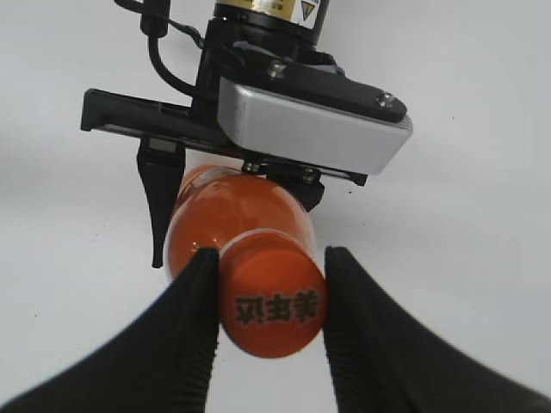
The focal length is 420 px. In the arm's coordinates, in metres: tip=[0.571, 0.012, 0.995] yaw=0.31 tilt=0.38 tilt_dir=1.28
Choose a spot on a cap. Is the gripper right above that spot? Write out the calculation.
Cap: pixel (273, 305)
Where the gripper would land: (273, 280)
Error right in the image ≈ -0.003 m
Error up in the image ≈ -0.001 m
Image right, in the arm's axes = (cos(yaw), sin(yaw)) = (cos(0.31), sin(0.31)) = (0.952, 0.305)
Image up, in the arm's axes = (-sin(yaw), cos(yaw)) = (-0.305, 0.952)
Move = error right × image right + error up × image up = -0.003 × (0.952, 0.305) + (-0.001) × (-0.305, 0.952) = (-0.003, -0.002) m
Target = tip + move = (0.571, 0.012) + (-0.003, -0.002) = (0.568, 0.010) m
Length of the move = √((-0.003)² + (-0.002)²) = 0.004 m
Lined up (within 0.02 m)? 0.004 < 0.02, so yes
